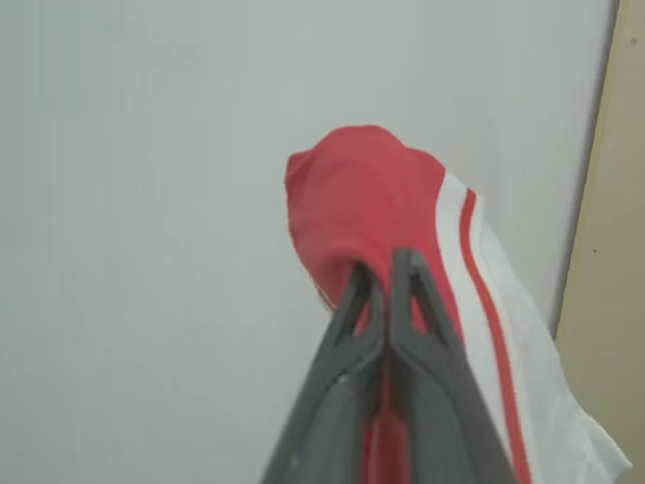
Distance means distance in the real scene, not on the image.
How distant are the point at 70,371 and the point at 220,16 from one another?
1.088ft

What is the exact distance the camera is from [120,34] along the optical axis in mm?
410

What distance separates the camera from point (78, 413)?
48.9 cm

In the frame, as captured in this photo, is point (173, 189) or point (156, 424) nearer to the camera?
point (173, 189)

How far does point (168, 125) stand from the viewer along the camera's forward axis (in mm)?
440

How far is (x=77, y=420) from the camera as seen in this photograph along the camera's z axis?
0.489m

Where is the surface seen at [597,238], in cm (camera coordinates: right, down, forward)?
(41.4, -0.5, 74.7)

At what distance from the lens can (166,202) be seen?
45.5 centimetres

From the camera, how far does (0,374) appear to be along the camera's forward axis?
44.7cm

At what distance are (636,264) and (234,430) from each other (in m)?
0.585

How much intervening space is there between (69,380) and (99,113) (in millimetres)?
234

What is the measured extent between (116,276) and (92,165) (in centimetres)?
9.8

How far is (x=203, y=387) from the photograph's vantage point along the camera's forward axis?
531 millimetres

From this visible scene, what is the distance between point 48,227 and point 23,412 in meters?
0.159

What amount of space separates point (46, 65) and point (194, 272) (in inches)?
7.68

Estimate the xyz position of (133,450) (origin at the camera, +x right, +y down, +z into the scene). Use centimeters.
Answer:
(-18.3, 20.4, 52.5)

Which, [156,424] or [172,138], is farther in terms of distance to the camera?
[156,424]

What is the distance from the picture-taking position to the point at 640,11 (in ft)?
2.390

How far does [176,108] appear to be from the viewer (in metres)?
0.441

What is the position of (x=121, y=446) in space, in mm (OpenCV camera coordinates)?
(-192, 197, 518)

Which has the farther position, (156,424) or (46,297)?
(156,424)
